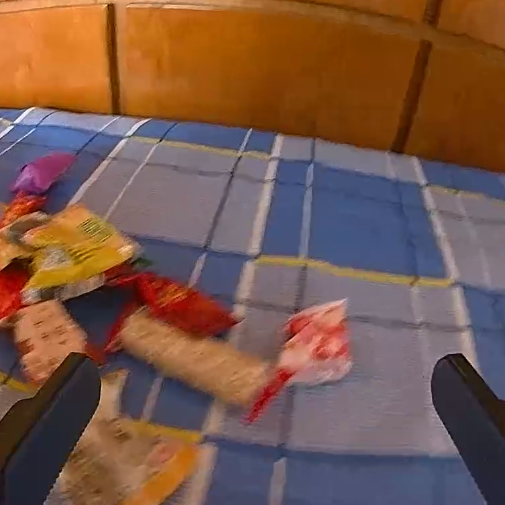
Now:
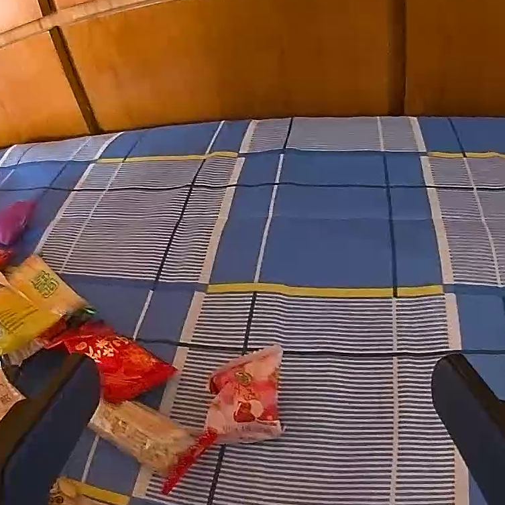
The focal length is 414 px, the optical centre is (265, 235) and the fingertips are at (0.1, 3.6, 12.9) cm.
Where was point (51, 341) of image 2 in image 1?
[113, 280]
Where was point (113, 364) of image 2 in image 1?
[180, 309]
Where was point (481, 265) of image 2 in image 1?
[476, 272]
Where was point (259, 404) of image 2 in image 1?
[334, 344]
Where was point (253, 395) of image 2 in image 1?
[328, 336]
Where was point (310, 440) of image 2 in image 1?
[364, 385]
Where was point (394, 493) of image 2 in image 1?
[438, 431]
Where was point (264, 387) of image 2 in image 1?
[336, 331]
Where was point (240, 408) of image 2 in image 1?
[318, 346]
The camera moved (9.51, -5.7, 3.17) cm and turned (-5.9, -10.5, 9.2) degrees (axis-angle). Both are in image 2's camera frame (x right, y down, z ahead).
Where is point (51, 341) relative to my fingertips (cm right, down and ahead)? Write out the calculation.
Match in image 1: (113, 280)
Lens distortion: too large to triangulate
Depth by eye: about 24.2 cm
Right of the camera: about -14.1 cm
Down from the camera: about 7.0 cm
From the fingertips = (right, down, depth) - fingertips = (-14.1, 7.0, 24.2) - (0.1, 3.6, 12.9) = (-14.2, 3.4, 11.3) cm
If I closed now, would that point be between the fingertips? no
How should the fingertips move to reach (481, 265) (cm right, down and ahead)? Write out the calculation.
Match in image 1: (476, 272)
Lens distortion: too large to triangulate
Depth by eye: about 26.5 cm
Right of the camera: about 15.4 cm
Down from the camera: about 2.2 cm
From the fingertips = (right, down, depth) - fingertips = (15.4, 2.2, 26.5) - (0.1, 3.6, 12.9) = (15.3, -1.4, 13.6) cm
If I closed now, would that point be between the fingertips? no
